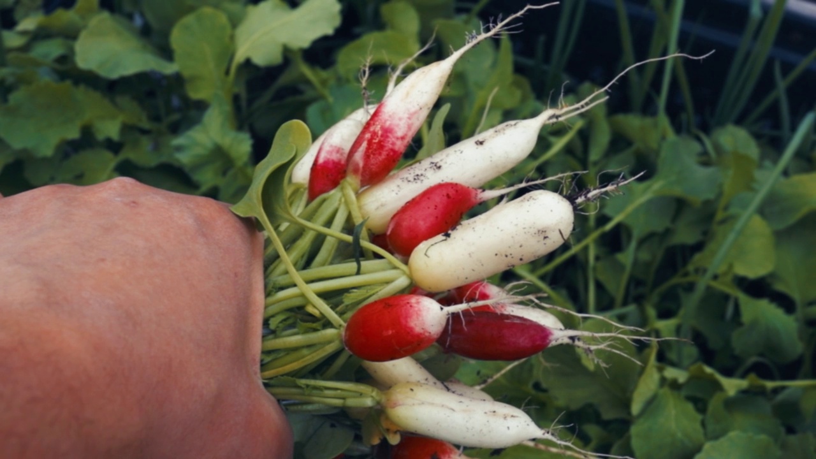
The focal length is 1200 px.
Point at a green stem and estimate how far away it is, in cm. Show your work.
Pixel: (336, 284)
Edge pixels: (266, 299), (401, 273)
Apparent size = √((401 − 266)² + (299 − 273)²) = 137 px
Actual size ≈ 4.3 cm
Depth = focal length × actual size / apparent size = 1200 × 4.3 / 137 = 37.7 cm
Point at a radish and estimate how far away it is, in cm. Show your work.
Pixel: (470, 159)
Edge pixels: (360, 211), (705, 57)
Apparent size = √((705 − 360)² + (211 − 57)²) = 378 px
Actual size ≈ 12.5 cm
Depth = focal length × actual size / apparent size = 1200 × 12.5 / 378 = 39.7 cm
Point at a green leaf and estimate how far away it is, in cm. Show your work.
Pixel: (274, 174)
Edge pixels: (255, 217), (300, 121)
Apparent size = √((300 − 255)² + (217 − 121)²) = 106 px
Actual size ≈ 3.3 cm
Depth = focal length × actual size / apparent size = 1200 × 3.3 / 106 = 37.4 cm
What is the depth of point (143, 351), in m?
0.33
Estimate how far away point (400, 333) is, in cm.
35.8
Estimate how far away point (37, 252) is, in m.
0.34
